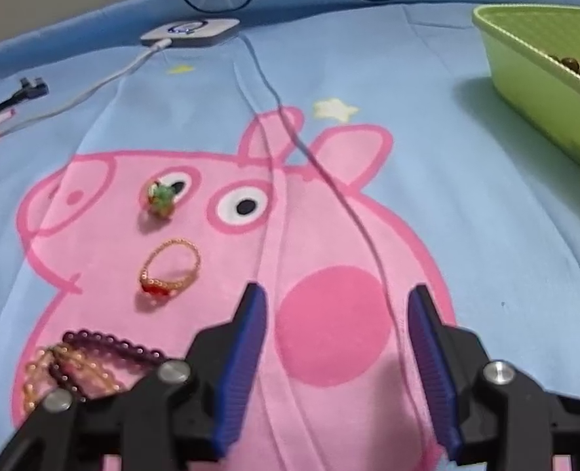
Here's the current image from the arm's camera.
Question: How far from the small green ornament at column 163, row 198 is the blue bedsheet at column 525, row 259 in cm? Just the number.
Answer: 16.3

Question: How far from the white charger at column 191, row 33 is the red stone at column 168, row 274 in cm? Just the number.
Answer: 26.9

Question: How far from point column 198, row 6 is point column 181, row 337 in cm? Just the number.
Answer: 34.4

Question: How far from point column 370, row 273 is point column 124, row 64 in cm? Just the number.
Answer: 30.2

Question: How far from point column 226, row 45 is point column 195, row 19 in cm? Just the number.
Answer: 8.1

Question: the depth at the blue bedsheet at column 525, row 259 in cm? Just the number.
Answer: 14.5

